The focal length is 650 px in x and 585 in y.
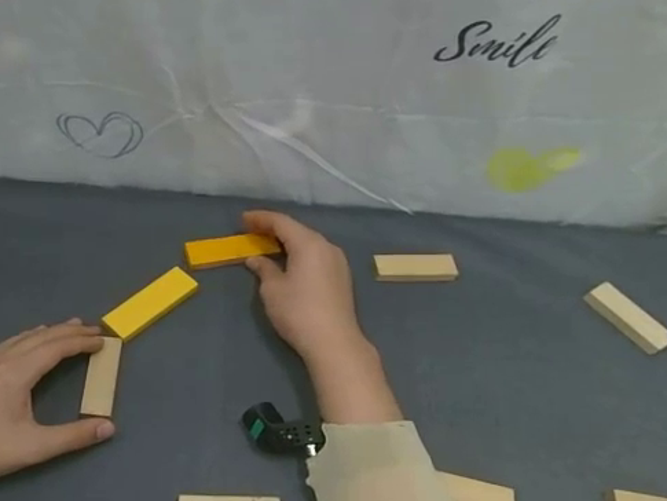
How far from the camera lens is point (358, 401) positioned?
0.50 m

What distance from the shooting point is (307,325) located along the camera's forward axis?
525 millimetres

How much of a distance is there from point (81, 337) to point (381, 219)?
0.33 m

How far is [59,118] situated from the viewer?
0.55 metres

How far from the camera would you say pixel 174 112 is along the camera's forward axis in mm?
538

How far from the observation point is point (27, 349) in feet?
1.51

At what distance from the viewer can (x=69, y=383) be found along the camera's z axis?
49.4cm

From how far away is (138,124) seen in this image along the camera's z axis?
1.840 feet

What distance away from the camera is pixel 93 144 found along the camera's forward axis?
58.0 centimetres

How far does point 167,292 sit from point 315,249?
5.35 inches

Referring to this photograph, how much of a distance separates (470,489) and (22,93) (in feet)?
1.63

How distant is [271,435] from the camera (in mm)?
507

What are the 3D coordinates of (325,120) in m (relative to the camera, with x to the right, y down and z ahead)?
(-0.008, -0.123, 0.576)

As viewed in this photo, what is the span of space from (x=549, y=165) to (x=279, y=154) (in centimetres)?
23.7

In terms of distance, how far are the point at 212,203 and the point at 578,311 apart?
14.13 inches

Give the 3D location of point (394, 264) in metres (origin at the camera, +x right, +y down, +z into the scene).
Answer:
(0.053, 0.015, 0.639)

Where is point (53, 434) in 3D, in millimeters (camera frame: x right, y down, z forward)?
(-197, 148, 434)

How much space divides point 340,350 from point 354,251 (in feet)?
0.49
